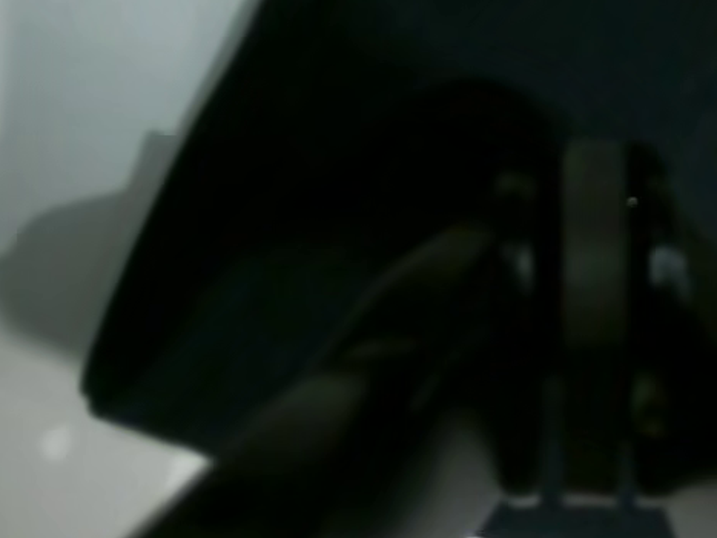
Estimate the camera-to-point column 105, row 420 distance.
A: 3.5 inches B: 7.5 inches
B

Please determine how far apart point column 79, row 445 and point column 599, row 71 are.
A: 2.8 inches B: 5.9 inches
B

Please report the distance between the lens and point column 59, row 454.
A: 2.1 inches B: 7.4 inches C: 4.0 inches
B

